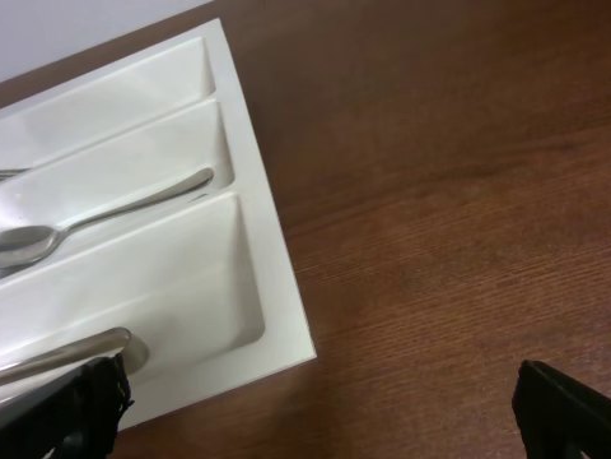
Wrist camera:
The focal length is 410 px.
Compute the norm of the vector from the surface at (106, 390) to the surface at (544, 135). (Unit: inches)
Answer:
Roughly 11 in.
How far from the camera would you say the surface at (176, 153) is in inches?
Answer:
13 in, roughly.
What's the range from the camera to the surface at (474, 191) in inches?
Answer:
I'd estimate 10 in.
